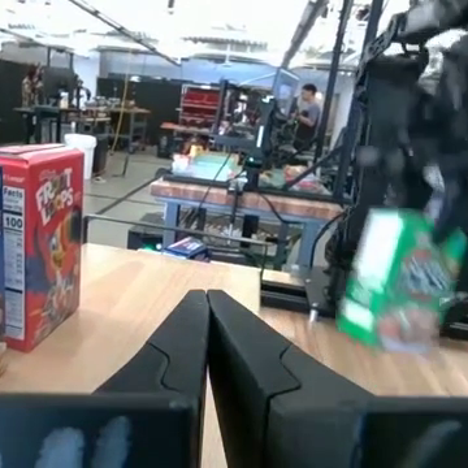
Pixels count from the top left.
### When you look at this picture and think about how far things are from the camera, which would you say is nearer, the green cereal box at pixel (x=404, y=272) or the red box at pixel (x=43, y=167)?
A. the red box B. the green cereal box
A

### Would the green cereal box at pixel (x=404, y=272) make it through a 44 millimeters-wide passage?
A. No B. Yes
A

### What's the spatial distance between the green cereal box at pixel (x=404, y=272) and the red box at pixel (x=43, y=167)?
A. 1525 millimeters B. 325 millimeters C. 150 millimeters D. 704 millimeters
B

